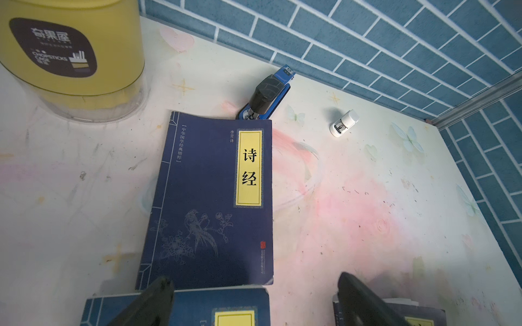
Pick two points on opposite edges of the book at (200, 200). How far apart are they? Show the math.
True span ≈ 12.6 cm
Opposite edges: (153, 200), (272, 200)
Span in the image = 272 − 153 = 119 px
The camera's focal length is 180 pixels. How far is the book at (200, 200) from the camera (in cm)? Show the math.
Depth = focal length × true span / span in the image = 180 × 12.6 / 119 = 19.1 cm
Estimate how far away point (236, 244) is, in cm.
19.7
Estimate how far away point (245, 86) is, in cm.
31.0
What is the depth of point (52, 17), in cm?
11.2
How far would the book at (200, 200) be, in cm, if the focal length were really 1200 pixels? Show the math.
Depth = focal length × true span / span in the image = 1200 × 12.6 / 119 = 127.1 cm
